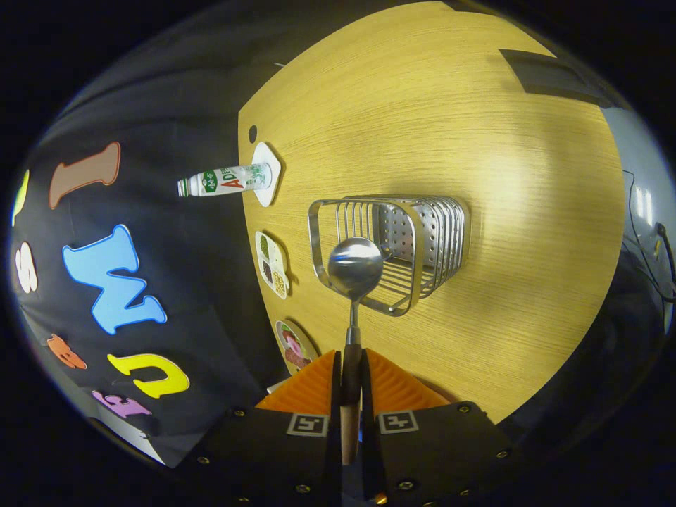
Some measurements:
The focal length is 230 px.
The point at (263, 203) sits 0.527 meters from the camera.
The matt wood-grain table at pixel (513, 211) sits 0.149 meters from the camera.
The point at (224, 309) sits 0.705 meters from the camera.
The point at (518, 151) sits 0.127 meters from the camera.
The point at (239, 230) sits 0.717 meters from the camera.
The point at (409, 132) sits 0.211 meters from the camera.
